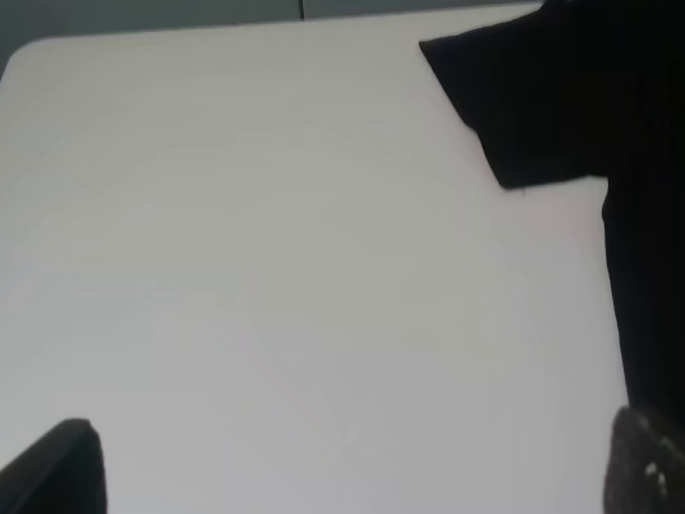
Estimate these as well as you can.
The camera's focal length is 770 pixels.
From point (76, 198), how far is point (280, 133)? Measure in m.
0.153 m.

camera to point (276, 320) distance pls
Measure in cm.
46.7 cm.

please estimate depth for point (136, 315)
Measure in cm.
47.3 cm.

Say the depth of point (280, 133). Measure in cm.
57.4 cm.

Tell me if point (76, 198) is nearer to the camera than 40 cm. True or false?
False.

